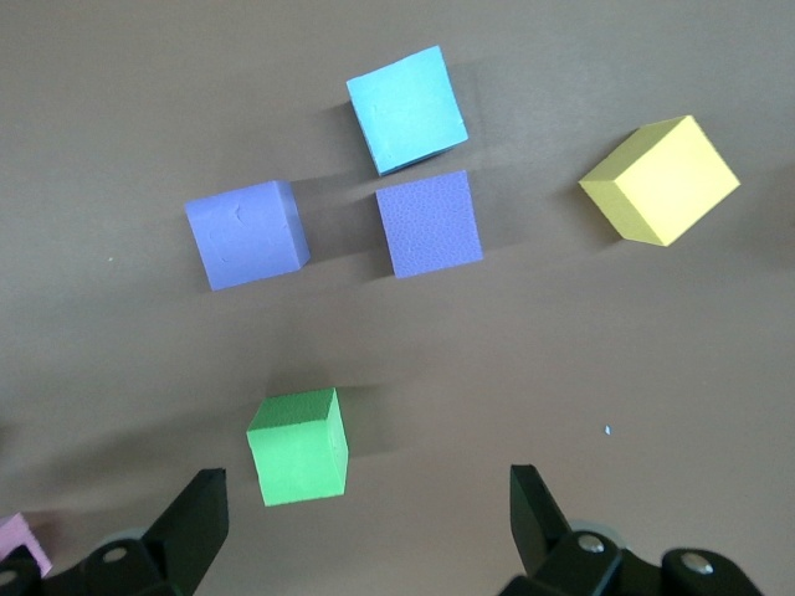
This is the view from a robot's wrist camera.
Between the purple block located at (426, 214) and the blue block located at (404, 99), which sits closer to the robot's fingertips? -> The purple block.
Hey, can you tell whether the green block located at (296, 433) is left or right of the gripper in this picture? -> Left.
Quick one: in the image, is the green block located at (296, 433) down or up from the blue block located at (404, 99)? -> Down.
